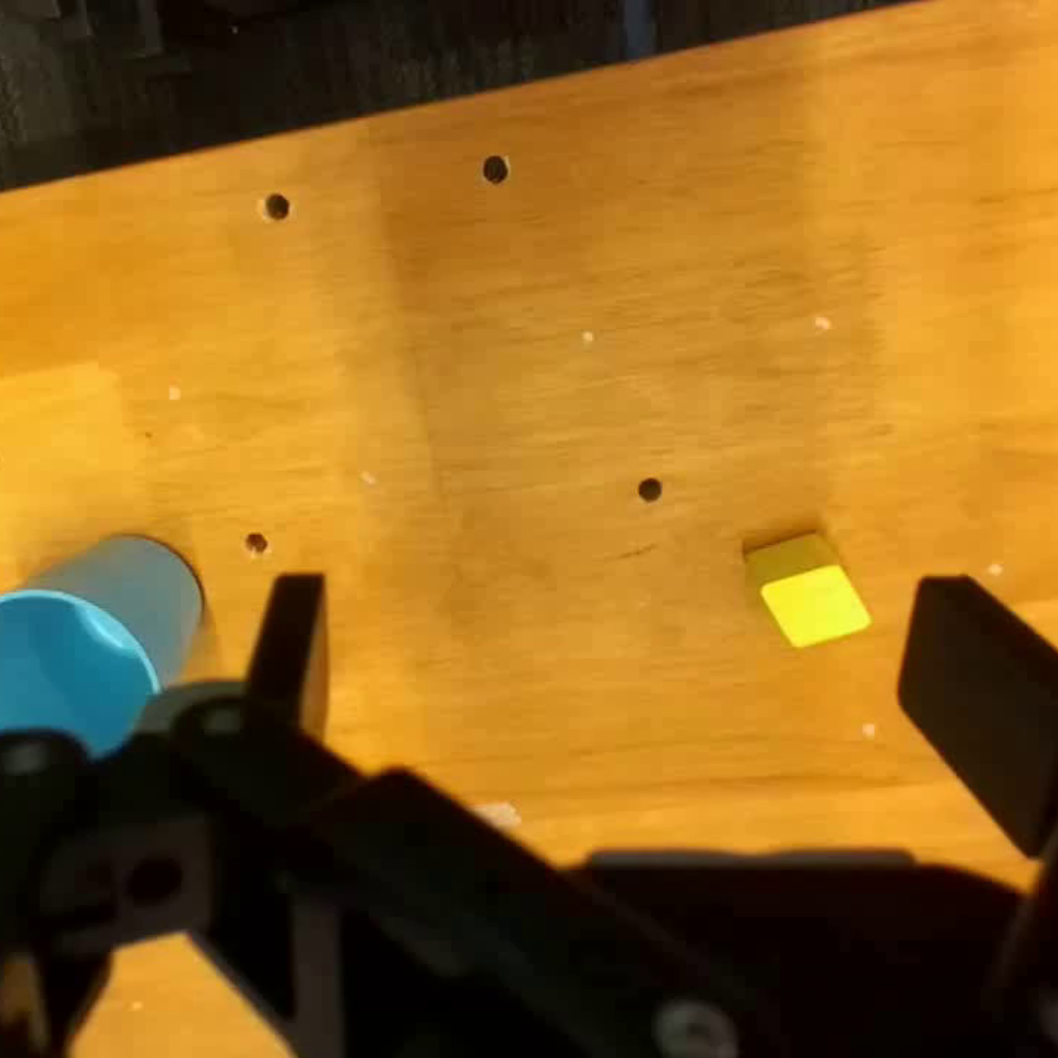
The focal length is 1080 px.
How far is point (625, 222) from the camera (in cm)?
38.5
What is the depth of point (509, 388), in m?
0.409
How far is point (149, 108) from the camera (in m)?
1.154
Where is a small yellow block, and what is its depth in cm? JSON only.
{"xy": [810, 597], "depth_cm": 39.6}
